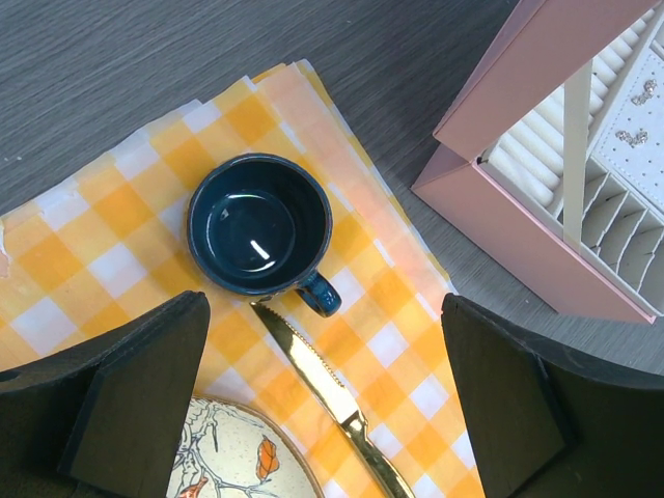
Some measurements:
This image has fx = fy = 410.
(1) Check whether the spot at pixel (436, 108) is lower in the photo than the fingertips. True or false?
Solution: False.
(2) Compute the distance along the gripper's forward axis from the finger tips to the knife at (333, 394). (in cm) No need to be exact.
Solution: 2 centimetres along the approach axis.
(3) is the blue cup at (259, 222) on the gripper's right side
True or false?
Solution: false
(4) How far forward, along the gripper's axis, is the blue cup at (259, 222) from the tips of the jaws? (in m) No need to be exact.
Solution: Still 0.11 metres.
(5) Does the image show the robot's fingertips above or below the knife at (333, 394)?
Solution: The robot's fingertips appear above the knife at (333, 394) in the image.
